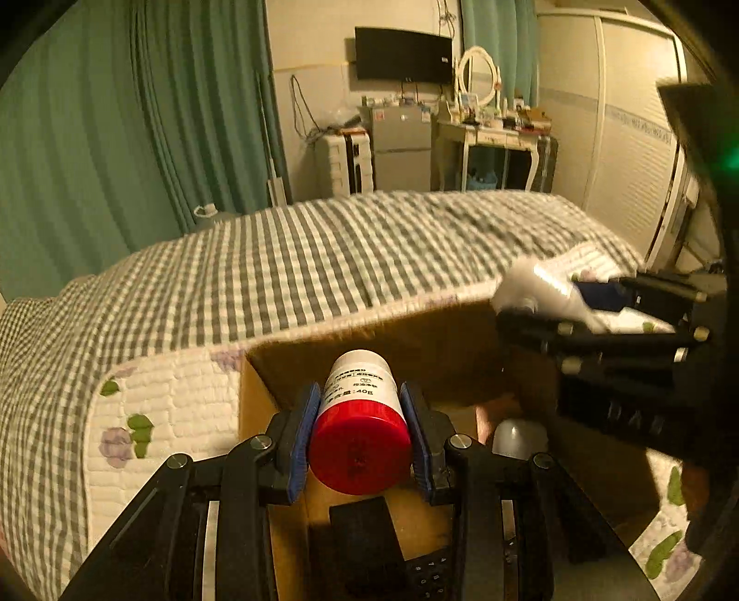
Straight-line distance, the spot at (202, 330) to the red cap located at (359, 425)? No need to be exact. Answer: Roughly 25 cm.
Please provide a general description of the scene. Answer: The photo shows a bedroom in which a gripper holds a white container with a red cap above an open cardboard box on a bed. The bed has a checkered cover and a quilted floral layer. In the background there are green curtains, a small refrigerator, a wall-mounted screen, and a white dressing table with a mirror.
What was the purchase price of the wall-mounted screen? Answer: The purchase price of the screen cannot be determined from the photo.
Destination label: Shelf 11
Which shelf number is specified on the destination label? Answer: The destination label specifies shelf 11.
